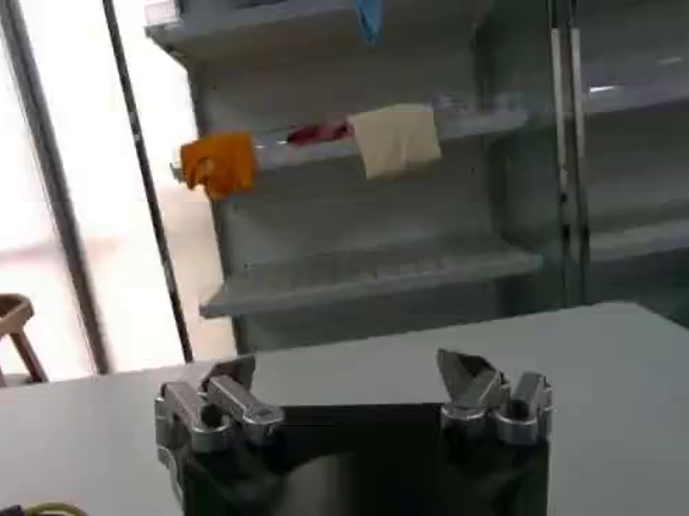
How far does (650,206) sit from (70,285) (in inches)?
84.44

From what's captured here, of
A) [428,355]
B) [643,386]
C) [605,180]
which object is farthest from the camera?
[605,180]

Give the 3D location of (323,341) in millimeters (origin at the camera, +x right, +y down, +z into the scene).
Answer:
(-73, 285, 1588)

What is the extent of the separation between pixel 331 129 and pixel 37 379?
1355mm

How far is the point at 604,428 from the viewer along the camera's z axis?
394 mm

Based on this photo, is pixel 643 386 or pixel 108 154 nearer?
pixel 643 386

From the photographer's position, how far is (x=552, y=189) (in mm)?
1100

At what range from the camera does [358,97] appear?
1.505 m

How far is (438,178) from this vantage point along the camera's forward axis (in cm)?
150.9

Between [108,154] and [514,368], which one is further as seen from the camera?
[108,154]

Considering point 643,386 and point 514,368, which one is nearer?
point 643,386

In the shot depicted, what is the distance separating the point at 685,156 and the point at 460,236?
2.453 feet

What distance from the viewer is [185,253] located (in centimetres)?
179.1

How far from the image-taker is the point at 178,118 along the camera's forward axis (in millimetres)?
1693

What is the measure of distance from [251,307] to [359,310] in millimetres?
468

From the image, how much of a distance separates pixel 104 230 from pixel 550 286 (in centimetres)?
161.1

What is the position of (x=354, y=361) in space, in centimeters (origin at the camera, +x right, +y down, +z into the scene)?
(1.3, 13.4, 60.4)

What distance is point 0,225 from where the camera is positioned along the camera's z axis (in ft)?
6.075

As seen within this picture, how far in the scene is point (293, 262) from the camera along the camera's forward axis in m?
1.518

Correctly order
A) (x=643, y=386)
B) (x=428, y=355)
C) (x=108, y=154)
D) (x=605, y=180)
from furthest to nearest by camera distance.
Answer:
(x=108, y=154), (x=605, y=180), (x=428, y=355), (x=643, y=386)

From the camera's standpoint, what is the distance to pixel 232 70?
149.3cm

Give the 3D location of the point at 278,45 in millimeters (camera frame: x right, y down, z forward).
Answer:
(-191, -612, 1345)

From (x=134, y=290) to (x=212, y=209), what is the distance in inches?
23.40
